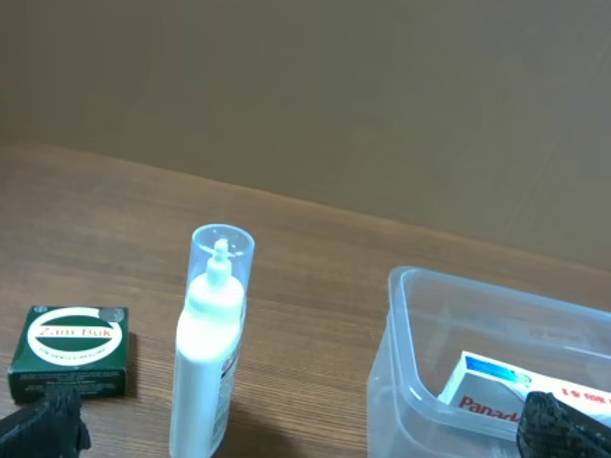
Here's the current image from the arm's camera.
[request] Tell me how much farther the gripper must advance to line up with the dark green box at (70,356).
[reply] 14.8 centimetres
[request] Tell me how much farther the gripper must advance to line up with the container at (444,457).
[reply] 8.1 centimetres
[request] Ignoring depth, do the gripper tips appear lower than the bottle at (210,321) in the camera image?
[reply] yes
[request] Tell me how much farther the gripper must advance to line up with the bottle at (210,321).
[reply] 10.5 centimetres
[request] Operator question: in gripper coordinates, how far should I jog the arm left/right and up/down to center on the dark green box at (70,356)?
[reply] 14.1 centimetres left, then 10.5 centimetres down
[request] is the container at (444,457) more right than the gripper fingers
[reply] yes
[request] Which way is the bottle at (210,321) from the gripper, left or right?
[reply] left
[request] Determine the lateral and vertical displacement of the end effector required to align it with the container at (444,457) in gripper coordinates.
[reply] 6.8 centimetres right, then 11.0 centimetres down
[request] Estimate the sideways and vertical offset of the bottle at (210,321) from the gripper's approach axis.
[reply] 4.2 centimetres left, then 4.9 centimetres down
